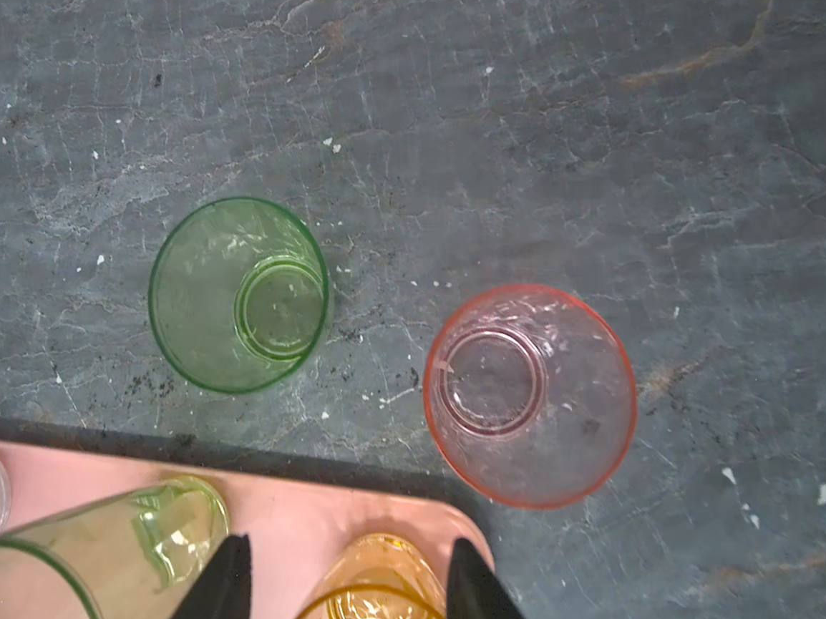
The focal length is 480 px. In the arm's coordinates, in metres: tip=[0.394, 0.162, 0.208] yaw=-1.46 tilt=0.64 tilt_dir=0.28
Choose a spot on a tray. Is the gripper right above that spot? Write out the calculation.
Tray: pixel (298, 520)
Where the gripper would land: (384, 429)
Offset right in the image ≈ -0.051 m
Offset up in the image ≈ -0.049 m
Image right, in the arm's axes = (cos(yaw), sin(yaw)) = (cos(-1.46), sin(-1.46)) = (0.111, -0.994)
Image up, in the arm's axes = (-sin(yaw), cos(yaw)) = (0.994, 0.111)
Move = offset right × image right + offset up × image up = -0.051 × (0.111, -0.994) + (-0.049) × (0.994, 0.111) = (-0.054, 0.045) m
Goal = tip + move = (0.394, 0.162) + (-0.054, 0.045) = (0.340, 0.207) m
Length of the move = √((-0.054)² + 0.045²) = 0.070 m
Lined up (within 0.02 m)? 0.070 ≥ 0.02, so no
